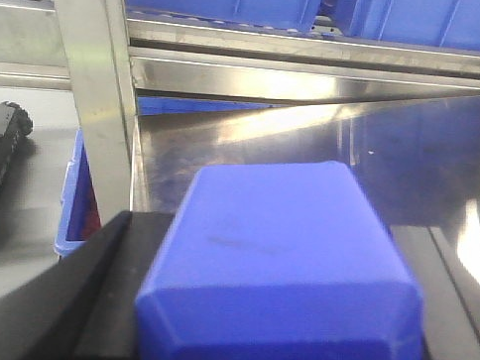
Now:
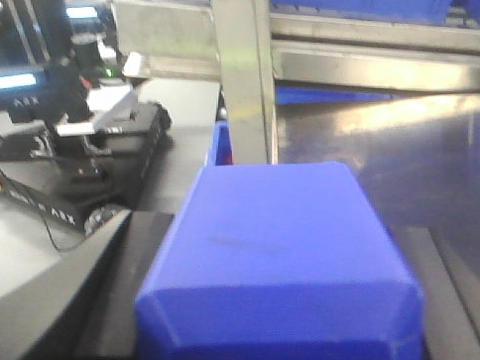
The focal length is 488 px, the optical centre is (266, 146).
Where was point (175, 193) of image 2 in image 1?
[38, 205]
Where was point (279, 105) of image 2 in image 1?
[141, 117]
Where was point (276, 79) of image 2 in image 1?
[136, 89]
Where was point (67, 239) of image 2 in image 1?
out of view
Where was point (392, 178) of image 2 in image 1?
hidden
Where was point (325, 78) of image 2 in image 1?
[191, 88]
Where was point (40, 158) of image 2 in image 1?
out of view
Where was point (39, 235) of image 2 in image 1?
out of view
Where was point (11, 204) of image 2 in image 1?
out of view
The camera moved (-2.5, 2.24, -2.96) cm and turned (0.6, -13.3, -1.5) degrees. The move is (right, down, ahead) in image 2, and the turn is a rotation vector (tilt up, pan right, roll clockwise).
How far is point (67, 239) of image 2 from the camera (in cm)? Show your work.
Same point in image 1: out of view, so can't triangulate
Depth ~ 144.9 cm
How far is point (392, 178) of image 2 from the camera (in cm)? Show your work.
Same point in image 1: hidden, so can't triangulate
Depth ~ 49.3 cm
